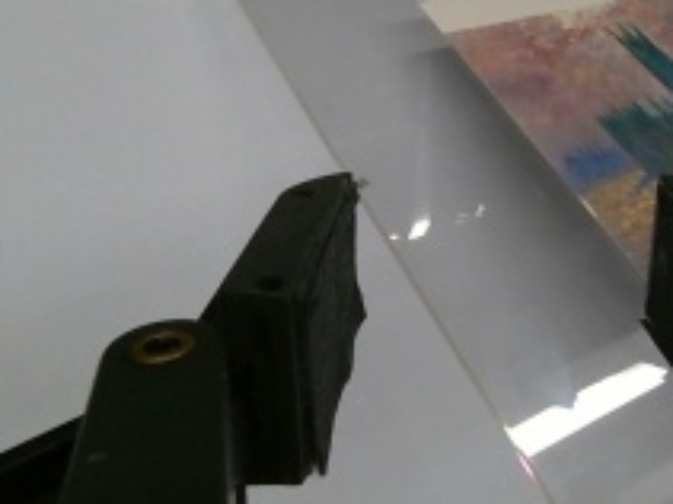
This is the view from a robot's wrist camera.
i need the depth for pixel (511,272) The depth is 0.256 m.
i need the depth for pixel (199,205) The depth is 0.252 m.
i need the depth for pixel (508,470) The depth is 0.222 m.
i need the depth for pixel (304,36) The depth is 0.296 m.
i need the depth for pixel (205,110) The depth is 0.272 m.
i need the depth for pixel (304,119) The depth is 0.276 m.
